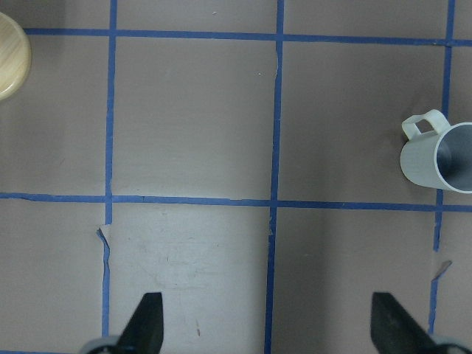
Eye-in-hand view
Operator: Give the end-effector-frame move to the cup at (425, 166), all three parts. In inches, please. Round it. Leave out the unit. Use signs: + is left and up and forward.
Robot: [-9, +2, +11]
